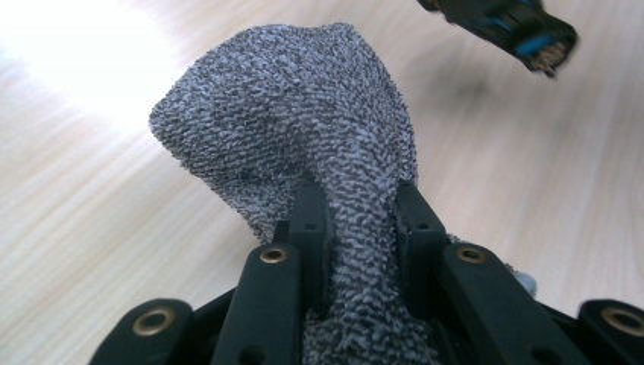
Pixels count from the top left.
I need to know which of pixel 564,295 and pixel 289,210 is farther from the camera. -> pixel 564,295
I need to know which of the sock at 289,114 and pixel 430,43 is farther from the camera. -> pixel 430,43
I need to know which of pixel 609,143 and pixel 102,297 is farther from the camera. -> pixel 609,143
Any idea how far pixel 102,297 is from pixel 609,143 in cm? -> 33.8
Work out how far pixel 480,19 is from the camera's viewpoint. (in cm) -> 16.2
